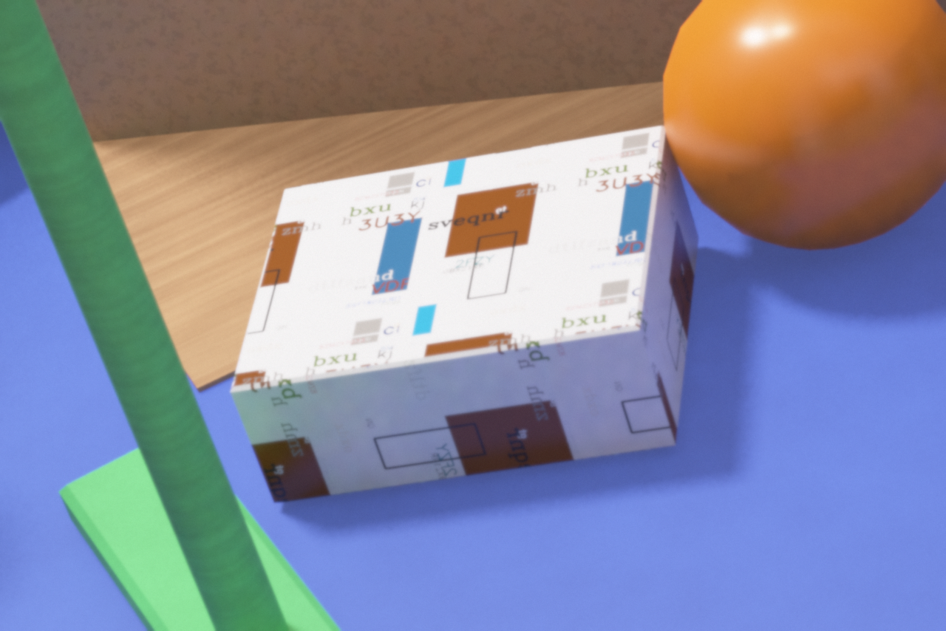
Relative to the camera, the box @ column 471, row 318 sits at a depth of 753 mm.
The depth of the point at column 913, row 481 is 725 mm.
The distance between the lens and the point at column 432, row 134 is 875 mm.
